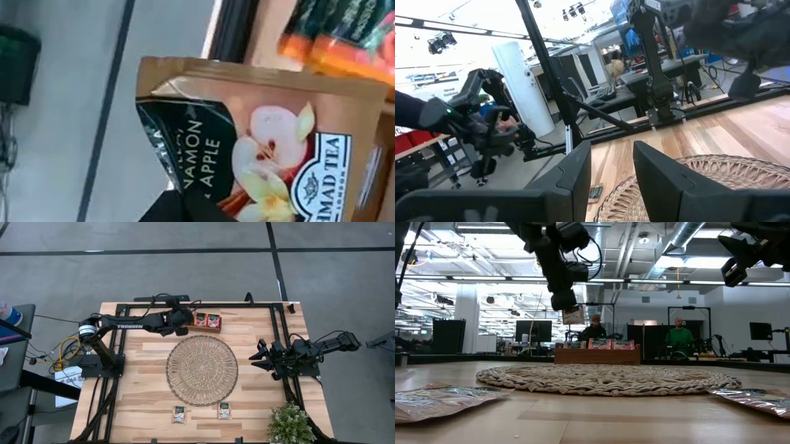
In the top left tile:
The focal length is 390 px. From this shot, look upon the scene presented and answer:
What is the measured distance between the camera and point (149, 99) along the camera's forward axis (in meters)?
0.114

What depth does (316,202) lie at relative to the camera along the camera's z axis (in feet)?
0.396

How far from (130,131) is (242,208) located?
1627 millimetres

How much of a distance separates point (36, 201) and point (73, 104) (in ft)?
2.213

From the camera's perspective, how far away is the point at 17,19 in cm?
270.8

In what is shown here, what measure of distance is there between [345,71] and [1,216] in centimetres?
280.9

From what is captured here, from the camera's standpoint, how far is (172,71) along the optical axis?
11.5cm

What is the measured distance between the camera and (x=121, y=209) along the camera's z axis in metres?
1.690

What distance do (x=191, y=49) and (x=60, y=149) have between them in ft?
3.464

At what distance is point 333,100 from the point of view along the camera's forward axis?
121mm

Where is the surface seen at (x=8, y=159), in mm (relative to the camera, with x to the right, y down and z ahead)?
(-1303, 330, 2514)

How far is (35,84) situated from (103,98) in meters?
0.788

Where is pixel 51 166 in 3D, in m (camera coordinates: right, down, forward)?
(-0.847, 0.321, 2.147)

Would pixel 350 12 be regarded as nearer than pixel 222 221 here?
No

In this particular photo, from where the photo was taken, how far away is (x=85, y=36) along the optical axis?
206.8 centimetres

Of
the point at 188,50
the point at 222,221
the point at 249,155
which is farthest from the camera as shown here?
the point at 188,50

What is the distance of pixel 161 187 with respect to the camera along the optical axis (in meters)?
1.533

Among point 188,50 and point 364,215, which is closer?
point 364,215

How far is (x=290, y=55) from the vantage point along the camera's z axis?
0.700ft

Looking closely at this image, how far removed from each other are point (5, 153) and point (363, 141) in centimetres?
279.9

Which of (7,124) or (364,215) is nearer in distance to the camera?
(364,215)

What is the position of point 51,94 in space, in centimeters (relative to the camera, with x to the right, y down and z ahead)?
(-87.4, -9.8, 224.3)

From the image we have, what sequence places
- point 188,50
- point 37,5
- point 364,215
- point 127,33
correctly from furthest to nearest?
point 37,5 → point 127,33 → point 188,50 → point 364,215
